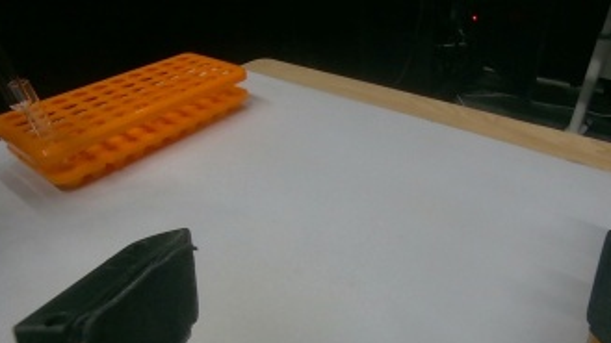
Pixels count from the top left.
1. I want to know how far the orange rack at pixel (123, 115) is from the camera. Answer in cm. No need to be exact. Say it as you would aloud.
forty centimetres
2. How long is it, the orange rack at pixel (123, 115)? Answer in cm. No need to be exact. Say it as you would aloud.
twenty-three centimetres
